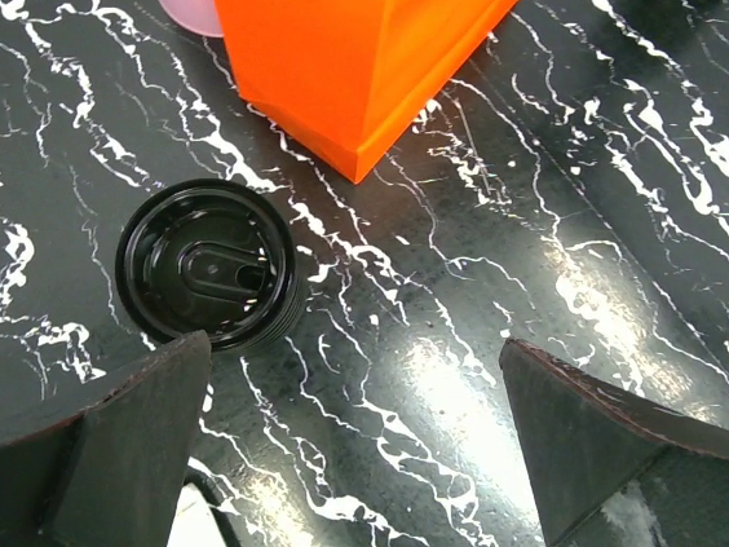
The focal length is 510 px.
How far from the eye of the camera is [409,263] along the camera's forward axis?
1.157ft

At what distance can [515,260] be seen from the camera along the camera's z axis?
359 mm

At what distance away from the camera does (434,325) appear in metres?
0.344

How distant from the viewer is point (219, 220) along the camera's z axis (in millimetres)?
273

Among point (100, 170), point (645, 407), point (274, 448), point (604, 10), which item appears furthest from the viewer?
point (604, 10)

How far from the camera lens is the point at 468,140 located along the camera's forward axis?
0.377 meters

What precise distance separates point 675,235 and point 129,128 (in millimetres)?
406

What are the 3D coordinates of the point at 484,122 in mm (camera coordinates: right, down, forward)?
(90, -114, 381)

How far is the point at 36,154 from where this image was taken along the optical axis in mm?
351

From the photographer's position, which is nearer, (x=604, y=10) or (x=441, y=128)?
(x=441, y=128)

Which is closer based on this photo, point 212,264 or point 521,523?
point 212,264

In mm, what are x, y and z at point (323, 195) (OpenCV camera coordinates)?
(-29, -55, 359)

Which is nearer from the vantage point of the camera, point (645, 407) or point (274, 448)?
point (645, 407)

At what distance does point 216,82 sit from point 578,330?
31.7 centimetres

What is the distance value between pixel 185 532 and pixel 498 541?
0.633 feet

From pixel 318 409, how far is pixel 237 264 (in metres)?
0.116

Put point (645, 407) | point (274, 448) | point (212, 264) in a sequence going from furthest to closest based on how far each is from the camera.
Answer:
1. point (274, 448)
2. point (212, 264)
3. point (645, 407)

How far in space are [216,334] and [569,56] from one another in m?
0.344

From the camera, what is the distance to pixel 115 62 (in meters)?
0.371

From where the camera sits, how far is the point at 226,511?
0.309 m

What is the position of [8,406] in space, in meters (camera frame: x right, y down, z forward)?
(-0.225, 0.084, 0.313)

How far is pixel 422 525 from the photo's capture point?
12.40 inches

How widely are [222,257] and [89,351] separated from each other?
13.0 cm
